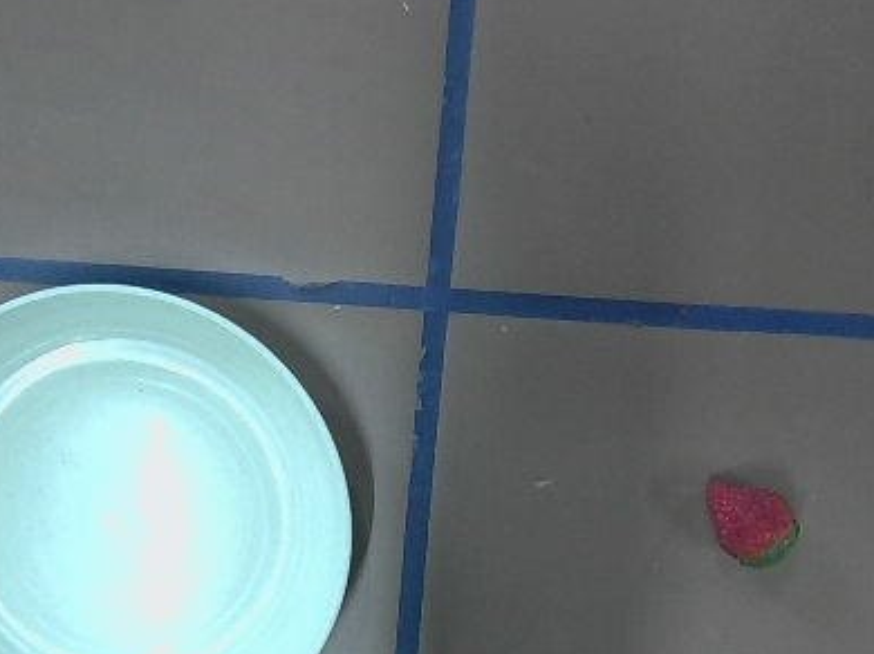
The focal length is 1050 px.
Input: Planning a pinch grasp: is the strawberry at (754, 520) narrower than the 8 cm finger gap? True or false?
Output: true
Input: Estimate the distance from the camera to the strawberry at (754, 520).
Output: 41.0 cm
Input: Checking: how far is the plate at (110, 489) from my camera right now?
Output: 43.9 cm
